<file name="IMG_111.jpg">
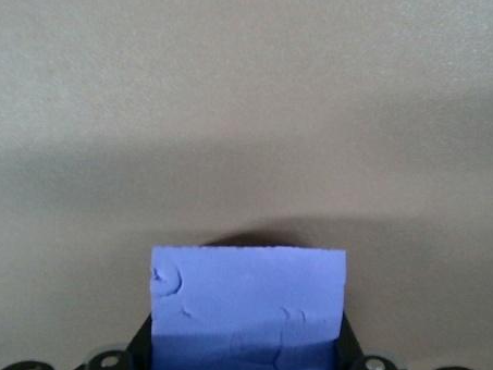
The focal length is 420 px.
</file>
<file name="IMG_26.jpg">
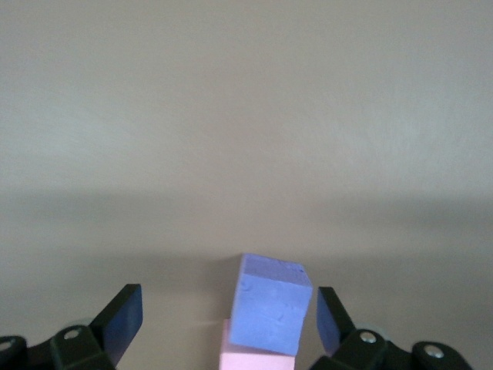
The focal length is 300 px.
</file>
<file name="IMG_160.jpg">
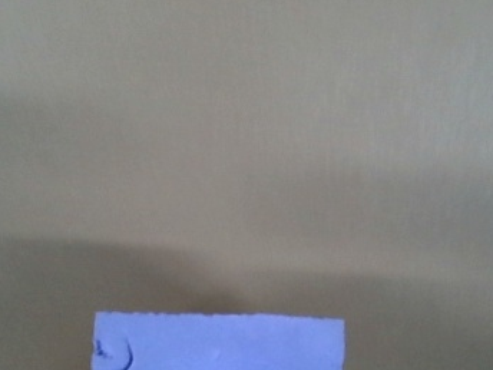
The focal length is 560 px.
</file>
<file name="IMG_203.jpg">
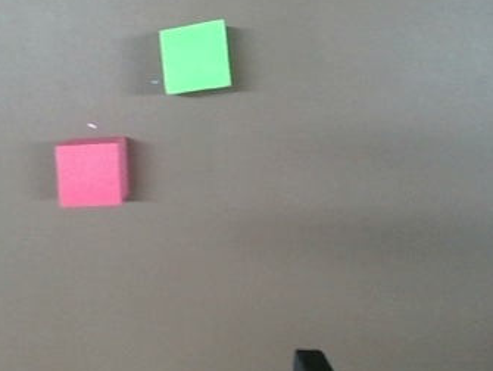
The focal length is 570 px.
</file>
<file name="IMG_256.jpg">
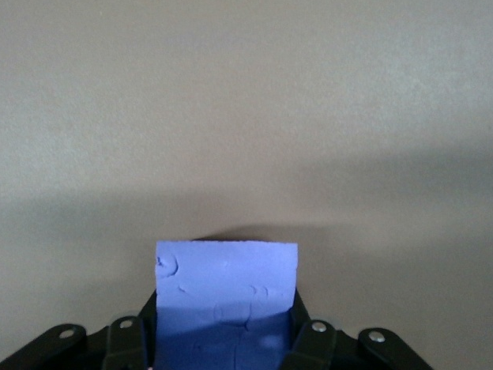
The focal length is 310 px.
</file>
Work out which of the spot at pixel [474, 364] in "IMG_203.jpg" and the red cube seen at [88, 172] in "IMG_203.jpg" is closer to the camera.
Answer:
The red cube seen at [88, 172] in "IMG_203.jpg".
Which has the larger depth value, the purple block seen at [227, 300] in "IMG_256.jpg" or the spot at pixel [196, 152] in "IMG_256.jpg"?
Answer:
The spot at pixel [196, 152] in "IMG_256.jpg".
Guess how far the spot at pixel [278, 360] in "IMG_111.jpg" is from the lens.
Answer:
12.7 centimetres.
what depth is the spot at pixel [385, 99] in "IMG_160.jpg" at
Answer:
22.8 centimetres.
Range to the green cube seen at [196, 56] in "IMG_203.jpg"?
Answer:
52.6 centimetres.
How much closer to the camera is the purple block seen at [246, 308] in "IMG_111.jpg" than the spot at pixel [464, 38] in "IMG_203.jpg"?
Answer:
46.7 centimetres.
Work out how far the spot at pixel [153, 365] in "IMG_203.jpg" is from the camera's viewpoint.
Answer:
63.1 centimetres.
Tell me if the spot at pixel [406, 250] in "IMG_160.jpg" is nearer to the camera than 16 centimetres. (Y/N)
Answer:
N.
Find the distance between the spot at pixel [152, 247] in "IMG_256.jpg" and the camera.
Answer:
18.1 centimetres.
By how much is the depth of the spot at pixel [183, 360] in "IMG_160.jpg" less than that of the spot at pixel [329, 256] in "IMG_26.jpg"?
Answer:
17.2 centimetres.
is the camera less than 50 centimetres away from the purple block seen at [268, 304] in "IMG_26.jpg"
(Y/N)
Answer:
Y.
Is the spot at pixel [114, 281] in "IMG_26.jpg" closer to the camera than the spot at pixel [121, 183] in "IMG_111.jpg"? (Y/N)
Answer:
N.
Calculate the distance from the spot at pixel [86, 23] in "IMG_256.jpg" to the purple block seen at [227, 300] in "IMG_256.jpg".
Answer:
16.7 centimetres.
